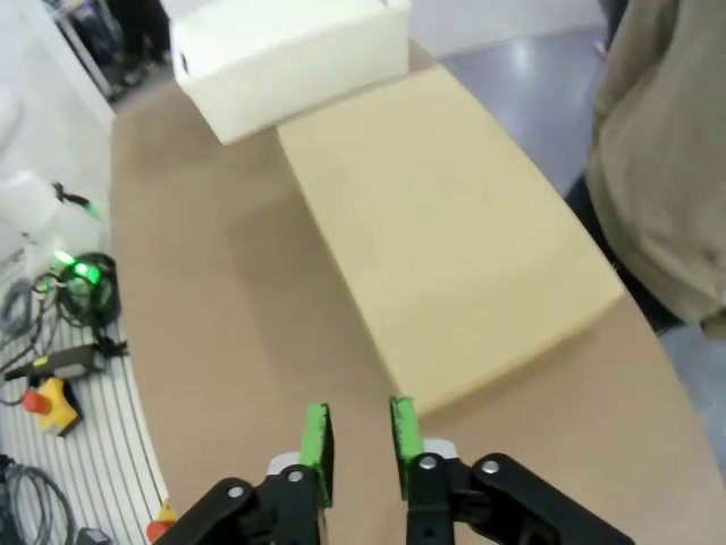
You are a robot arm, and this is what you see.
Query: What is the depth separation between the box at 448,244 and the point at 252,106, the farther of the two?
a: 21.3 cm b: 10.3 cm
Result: a
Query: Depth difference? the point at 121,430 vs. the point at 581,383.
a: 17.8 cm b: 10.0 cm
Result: a
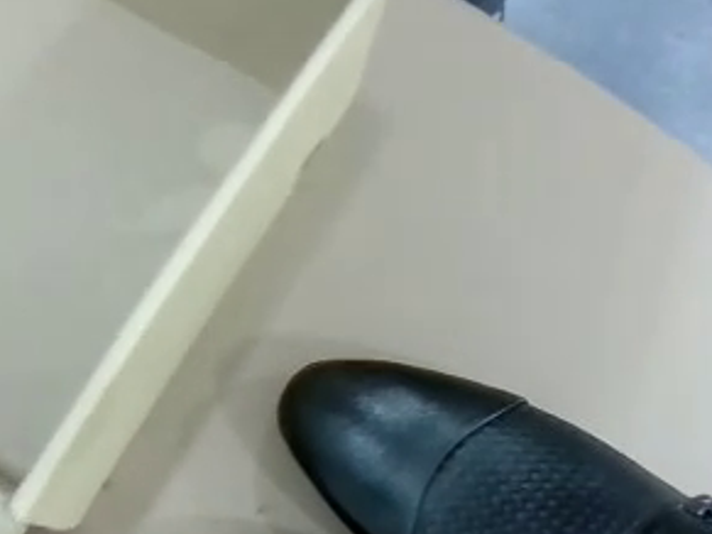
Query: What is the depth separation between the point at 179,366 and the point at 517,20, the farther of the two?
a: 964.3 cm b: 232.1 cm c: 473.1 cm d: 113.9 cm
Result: d
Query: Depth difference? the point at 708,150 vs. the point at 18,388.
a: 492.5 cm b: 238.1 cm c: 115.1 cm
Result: c
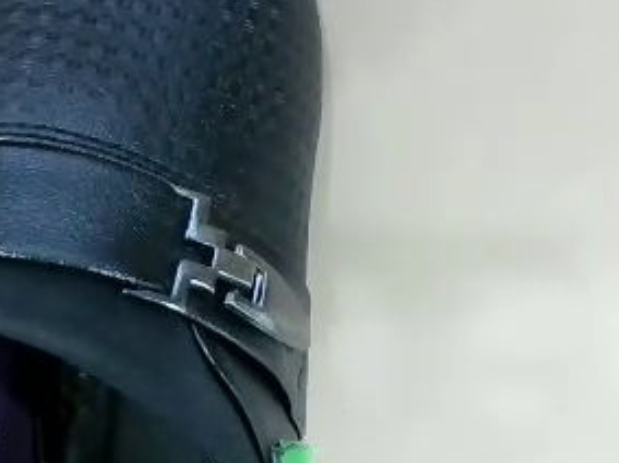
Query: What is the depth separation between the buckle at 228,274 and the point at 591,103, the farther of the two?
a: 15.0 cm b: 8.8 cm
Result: b
